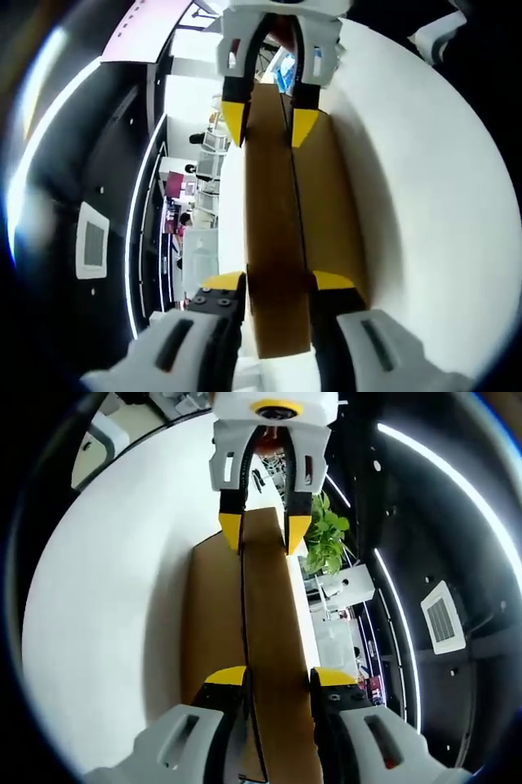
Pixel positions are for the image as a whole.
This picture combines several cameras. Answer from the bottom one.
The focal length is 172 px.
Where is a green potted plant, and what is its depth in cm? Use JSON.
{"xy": [327, 539], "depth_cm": 67.0}
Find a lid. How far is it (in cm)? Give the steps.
Pixel: (274, 629)
Edge pixels: (245, 653), (302, 644)
Apparent size = √((302 - 245)² + (653 - 644)²) = 58 px
Real size ≈ 4.0 cm
Depth = focal length · real size / apparent size = 172 · 4.0 / 58 = 11.9 cm
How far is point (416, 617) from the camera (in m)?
2.566
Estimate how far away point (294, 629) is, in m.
0.120
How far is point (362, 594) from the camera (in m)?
4.954
